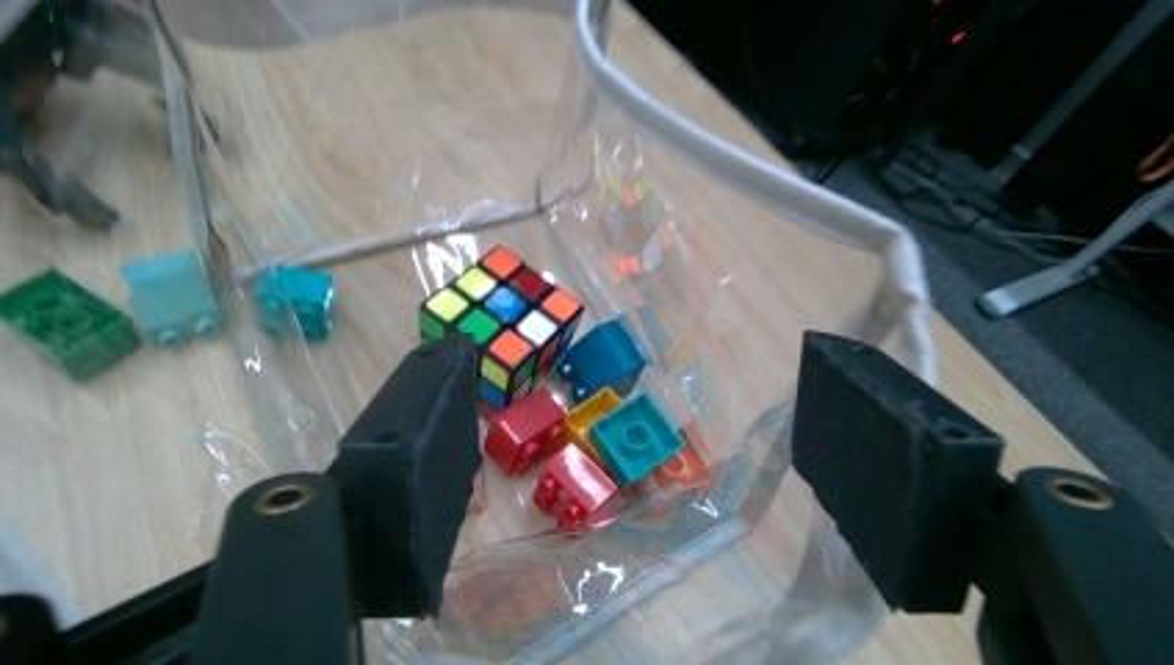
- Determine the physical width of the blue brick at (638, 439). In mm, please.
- 34 millimetres
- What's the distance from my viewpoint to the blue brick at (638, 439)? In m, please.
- 0.279 metres
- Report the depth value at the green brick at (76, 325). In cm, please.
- 26.9 centimetres
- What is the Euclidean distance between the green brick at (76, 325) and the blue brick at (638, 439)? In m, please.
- 0.259 metres
